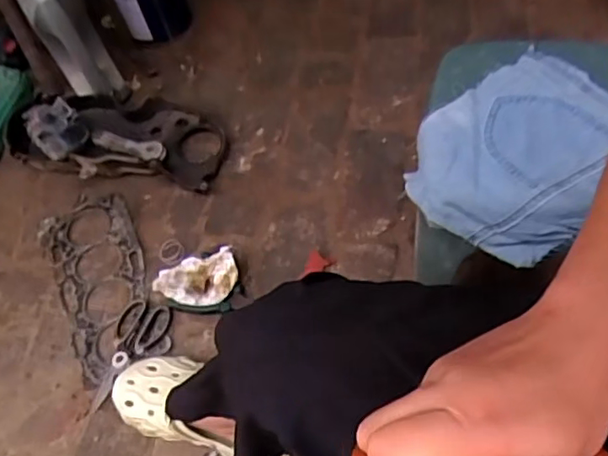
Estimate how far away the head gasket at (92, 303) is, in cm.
92.2
